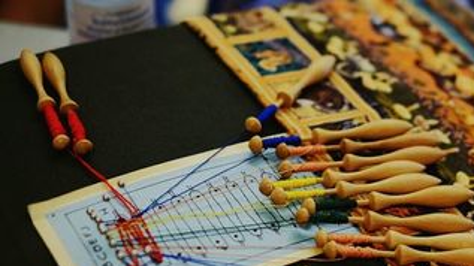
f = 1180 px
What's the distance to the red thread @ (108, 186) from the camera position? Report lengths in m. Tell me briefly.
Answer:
Approximately 0.618 meters.
